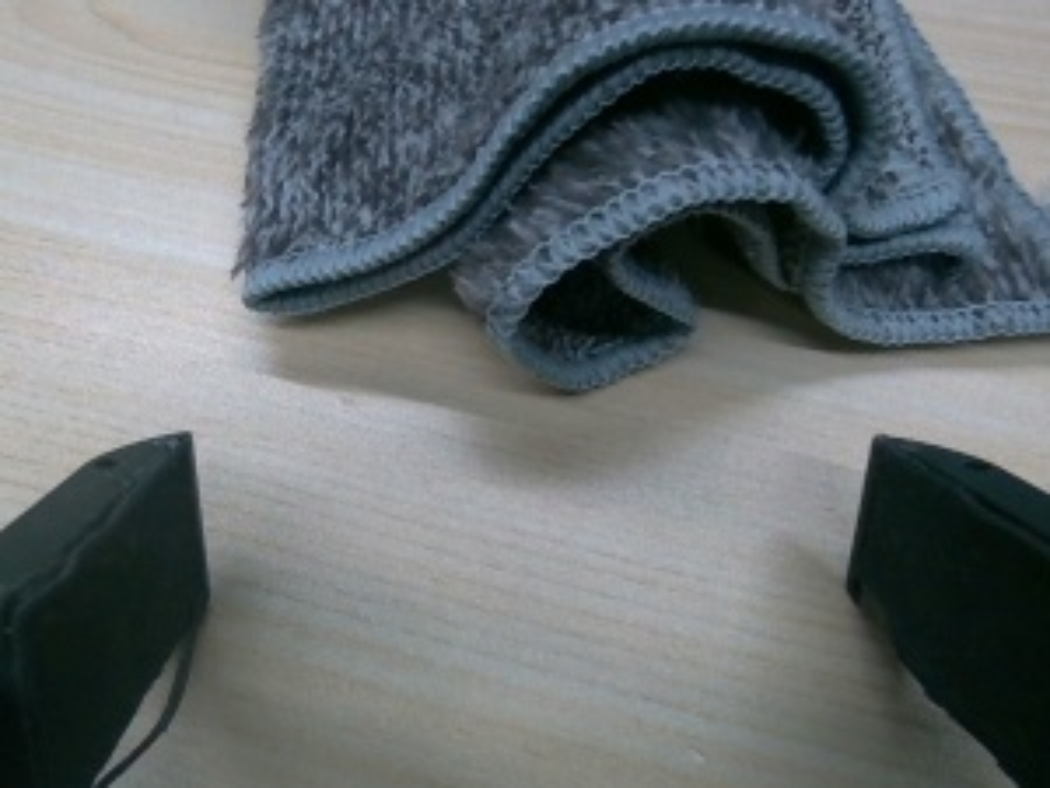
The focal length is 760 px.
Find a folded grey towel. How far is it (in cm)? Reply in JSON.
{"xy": [631, 159], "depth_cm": 9.1}
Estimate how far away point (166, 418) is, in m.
0.11
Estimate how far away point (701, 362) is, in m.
0.12
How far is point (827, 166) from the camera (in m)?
0.10
